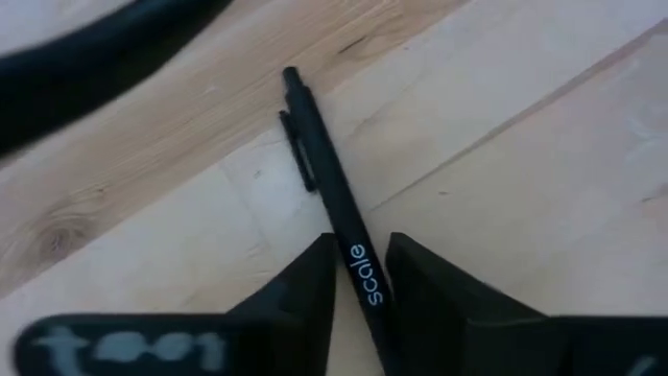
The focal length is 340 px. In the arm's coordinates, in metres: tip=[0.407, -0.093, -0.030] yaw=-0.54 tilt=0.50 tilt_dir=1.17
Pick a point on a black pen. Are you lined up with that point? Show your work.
Black pen: at (325, 157)
Where the gripper would land: (367, 250)
Gap right in the image ≈ -0.011 m
Gap up in the image ≈ 0.024 m
Image right, in the arm's axes = (cos(yaw), sin(yaw)) = (cos(-0.54), sin(-0.54)) = (0.858, -0.514)
Image up, in the arm's axes = (-sin(yaw), cos(yaw)) = (0.514, 0.858)
Move = gap right × image right + gap up × image up = -0.011 × (0.858, -0.514) + 0.024 × (0.514, 0.858) = (0.003, 0.026) m
New position = tip + move = (0.407, -0.093) + (0.003, 0.026) = (0.410, -0.067) m
Length of the move = √(0.003² + 0.026²) = 0.026 m
Lined up (within 0.02 m)? 0.026 ≥ 0.02, so no
